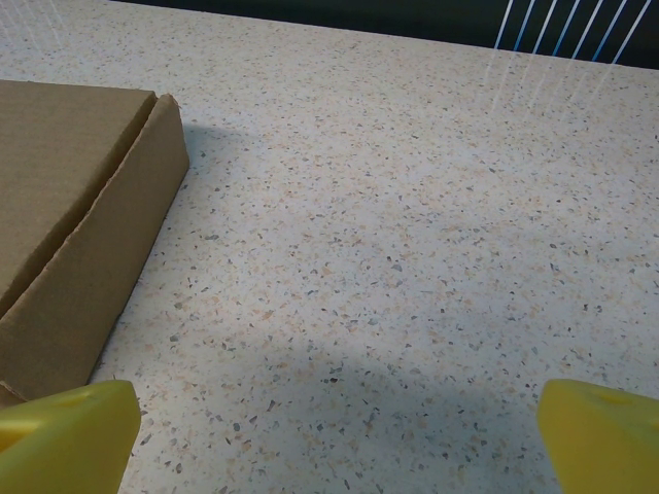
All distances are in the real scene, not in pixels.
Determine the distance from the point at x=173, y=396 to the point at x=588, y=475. About 14.6 centimeters.
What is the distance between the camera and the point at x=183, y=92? About 31.5 centimeters.
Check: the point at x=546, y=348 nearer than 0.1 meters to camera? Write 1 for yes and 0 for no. 0
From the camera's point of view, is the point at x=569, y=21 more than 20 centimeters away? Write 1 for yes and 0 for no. 1
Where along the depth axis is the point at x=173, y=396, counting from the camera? About 16.6 centimeters.
